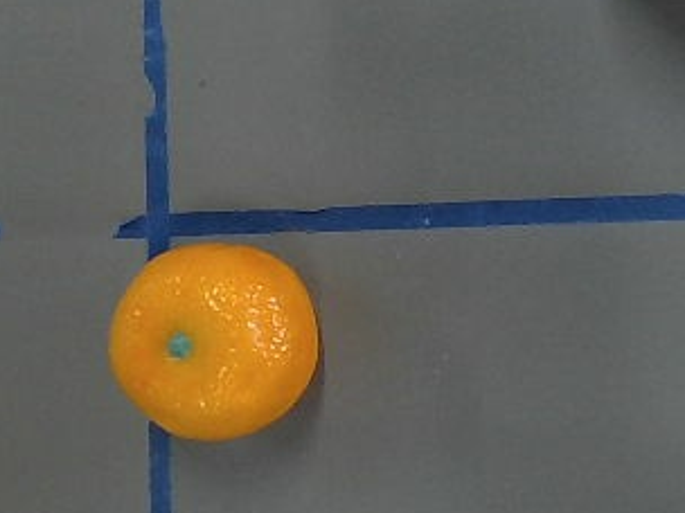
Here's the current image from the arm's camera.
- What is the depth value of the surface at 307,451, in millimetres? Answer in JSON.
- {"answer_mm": 425}
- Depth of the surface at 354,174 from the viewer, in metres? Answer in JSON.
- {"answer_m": 0.422}
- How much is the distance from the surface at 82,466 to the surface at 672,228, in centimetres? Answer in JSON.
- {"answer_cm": 26.3}
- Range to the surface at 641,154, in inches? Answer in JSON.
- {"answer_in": 15.3}
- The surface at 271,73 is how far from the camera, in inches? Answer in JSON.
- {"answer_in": 17.0}
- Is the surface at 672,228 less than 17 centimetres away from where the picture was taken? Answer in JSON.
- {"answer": false}
